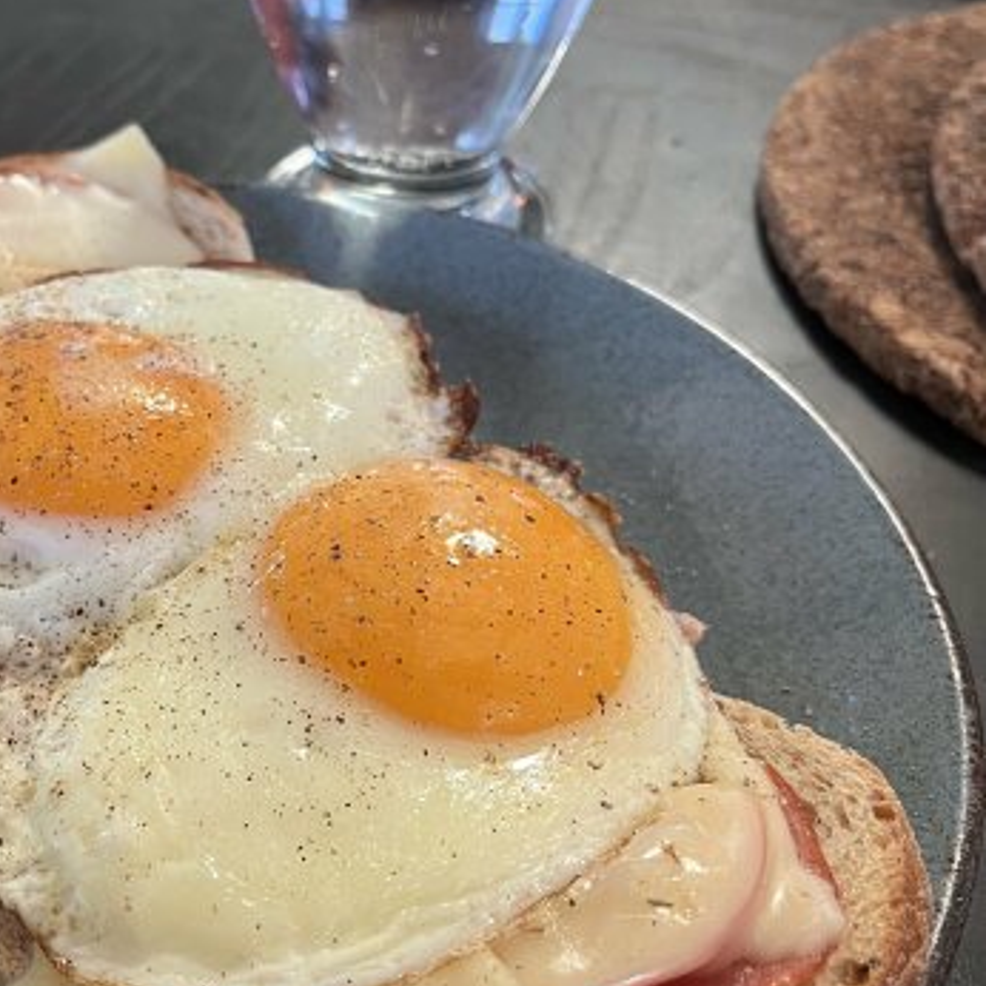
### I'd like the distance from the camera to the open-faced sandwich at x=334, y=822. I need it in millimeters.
around 313 millimeters

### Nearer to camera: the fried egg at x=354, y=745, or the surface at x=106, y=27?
the fried egg at x=354, y=745

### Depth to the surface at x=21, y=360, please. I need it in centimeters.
around 37.7 centimeters

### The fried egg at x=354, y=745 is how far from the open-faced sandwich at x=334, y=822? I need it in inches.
around 0.5 inches

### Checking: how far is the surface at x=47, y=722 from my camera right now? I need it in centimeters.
around 33.9 centimeters

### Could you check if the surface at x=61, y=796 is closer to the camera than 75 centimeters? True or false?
true

